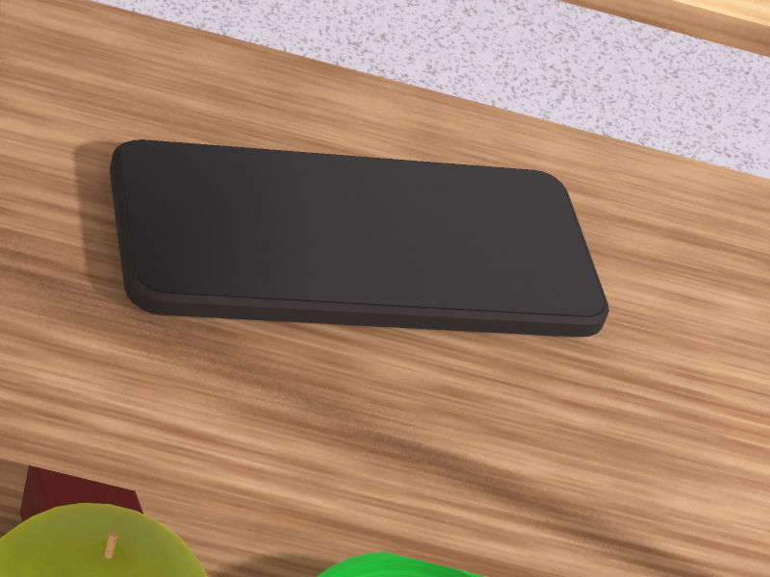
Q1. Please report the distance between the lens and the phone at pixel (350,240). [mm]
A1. Roughly 604 millimetres.

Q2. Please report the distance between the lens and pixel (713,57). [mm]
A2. Roughly 2254 millimetres.

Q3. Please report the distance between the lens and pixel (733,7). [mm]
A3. Roughly 428 millimetres.

